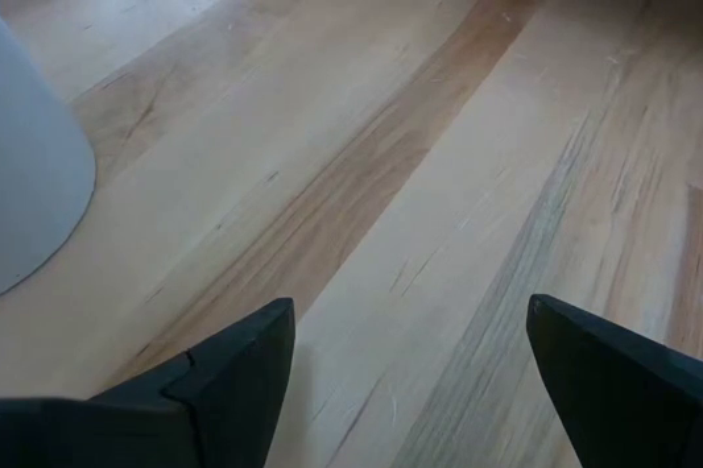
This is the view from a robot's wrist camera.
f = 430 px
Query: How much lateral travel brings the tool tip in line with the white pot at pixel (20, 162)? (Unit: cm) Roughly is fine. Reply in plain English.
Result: For the white pot at pixel (20, 162): 10 centimetres to the left.
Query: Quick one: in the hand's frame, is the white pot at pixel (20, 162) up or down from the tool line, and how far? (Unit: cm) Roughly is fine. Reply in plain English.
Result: The up/down move of the end effector in its own frame that lines it up with the white pot at pixel (20, 162) is 4 centimetres up.
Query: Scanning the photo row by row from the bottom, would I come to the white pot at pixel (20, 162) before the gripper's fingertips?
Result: No.
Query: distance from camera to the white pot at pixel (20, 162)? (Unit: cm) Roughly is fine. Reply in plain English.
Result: 11 centimetres from the camera.
